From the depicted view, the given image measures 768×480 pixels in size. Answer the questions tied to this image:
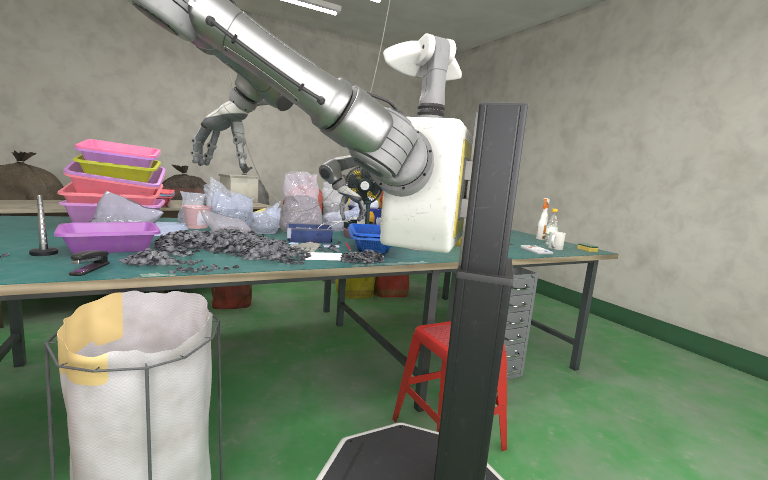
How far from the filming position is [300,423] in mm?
1679

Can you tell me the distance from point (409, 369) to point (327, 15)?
393.3 cm

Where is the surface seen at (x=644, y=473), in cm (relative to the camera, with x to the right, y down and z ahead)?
(104.4, 93.6, 154.6)

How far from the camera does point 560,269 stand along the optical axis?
3.743m

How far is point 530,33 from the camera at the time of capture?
4.023 m

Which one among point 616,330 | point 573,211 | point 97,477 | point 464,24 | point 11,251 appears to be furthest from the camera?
point 464,24

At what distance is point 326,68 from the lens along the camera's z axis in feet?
15.465

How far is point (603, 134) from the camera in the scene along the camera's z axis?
3348mm

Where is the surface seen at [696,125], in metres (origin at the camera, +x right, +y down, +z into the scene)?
(2.226, -0.816, 2.748)

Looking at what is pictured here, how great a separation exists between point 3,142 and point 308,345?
3.535 metres

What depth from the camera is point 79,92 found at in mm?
3684

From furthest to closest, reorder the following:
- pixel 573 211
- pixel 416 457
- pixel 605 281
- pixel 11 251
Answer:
1. pixel 573 211
2. pixel 605 281
3. pixel 11 251
4. pixel 416 457

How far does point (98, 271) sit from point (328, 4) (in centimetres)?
278.2

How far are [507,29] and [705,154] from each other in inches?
93.48

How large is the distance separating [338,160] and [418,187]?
986 mm

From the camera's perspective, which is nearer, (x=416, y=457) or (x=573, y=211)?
(x=416, y=457)

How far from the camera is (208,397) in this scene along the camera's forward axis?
115.0 cm

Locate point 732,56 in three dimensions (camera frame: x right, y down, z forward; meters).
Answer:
(2.318, -1.221, 2.566)

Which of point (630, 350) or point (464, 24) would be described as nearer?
point (630, 350)

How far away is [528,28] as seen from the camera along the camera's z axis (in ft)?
13.272

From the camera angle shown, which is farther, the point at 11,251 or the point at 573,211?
the point at 573,211

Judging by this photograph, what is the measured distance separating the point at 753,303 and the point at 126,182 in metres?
3.698

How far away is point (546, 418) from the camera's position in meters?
1.857
